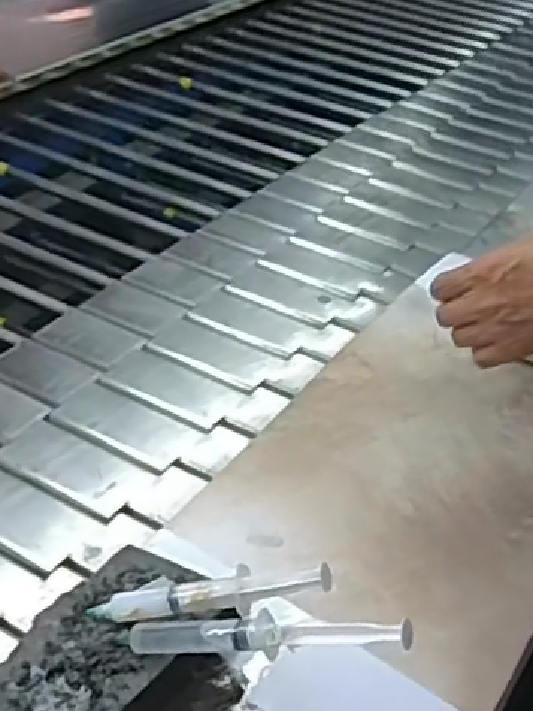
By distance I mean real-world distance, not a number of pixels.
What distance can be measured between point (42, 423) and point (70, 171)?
569 mm

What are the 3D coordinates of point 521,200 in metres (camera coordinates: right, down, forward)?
(0.319, -0.191, 1.081)

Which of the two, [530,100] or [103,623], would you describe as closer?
[103,623]

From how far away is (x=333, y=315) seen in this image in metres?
0.90

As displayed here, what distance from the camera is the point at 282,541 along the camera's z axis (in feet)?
1.90

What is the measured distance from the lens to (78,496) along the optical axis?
69.2 centimetres

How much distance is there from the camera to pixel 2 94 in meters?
1.28

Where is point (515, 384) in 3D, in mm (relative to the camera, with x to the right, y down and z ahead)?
(214, 25, 726)

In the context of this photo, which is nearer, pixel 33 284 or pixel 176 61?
pixel 33 284

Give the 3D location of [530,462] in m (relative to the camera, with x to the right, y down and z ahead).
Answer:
(0.205, 0.082, 0.650)

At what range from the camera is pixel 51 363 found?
832mm

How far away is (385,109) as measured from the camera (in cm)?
136.9

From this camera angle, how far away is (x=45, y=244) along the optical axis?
1.07 metres

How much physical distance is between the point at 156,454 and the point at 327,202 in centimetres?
51.2

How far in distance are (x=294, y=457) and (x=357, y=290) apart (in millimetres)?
339

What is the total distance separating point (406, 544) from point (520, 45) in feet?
4.59

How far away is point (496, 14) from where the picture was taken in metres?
1.87

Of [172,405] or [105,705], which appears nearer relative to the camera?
[105,705]

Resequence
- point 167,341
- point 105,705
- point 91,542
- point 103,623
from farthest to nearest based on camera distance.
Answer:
point 167,341, point 91,542, point 103,623, point 105,705

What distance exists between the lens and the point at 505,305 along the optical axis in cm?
63.4

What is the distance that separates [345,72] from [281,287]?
73.8cm

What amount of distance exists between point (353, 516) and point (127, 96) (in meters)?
0.99

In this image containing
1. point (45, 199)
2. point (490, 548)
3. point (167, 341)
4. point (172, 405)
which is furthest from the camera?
point (45, 199)
